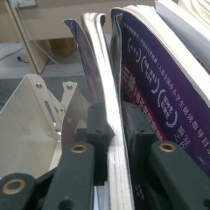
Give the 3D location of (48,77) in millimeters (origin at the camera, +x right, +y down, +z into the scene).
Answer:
(-500, -244, 1658)

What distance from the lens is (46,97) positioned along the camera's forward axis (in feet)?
1.00

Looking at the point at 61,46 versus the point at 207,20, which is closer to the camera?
the point at 207,20

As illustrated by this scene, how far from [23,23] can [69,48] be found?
1.713ft

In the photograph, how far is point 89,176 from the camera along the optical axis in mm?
56

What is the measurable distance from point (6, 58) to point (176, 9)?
2197mm

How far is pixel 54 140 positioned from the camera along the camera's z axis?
0.38 meters

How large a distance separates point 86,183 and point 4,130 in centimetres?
20.8

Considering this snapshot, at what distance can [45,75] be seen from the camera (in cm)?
168.7

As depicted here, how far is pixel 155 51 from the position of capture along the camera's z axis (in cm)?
12.6

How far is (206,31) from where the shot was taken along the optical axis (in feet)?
0.41

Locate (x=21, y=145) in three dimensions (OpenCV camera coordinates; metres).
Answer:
(-0.118, 0.057, 0.261)

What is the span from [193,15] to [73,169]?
0.467ft

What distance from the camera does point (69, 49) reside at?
72.96 inches

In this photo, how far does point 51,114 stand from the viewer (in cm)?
34.4

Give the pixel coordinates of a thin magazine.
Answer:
(102,66)

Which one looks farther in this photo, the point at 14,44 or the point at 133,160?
the point at 14,44

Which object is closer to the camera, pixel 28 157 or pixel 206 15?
pixel 206 15
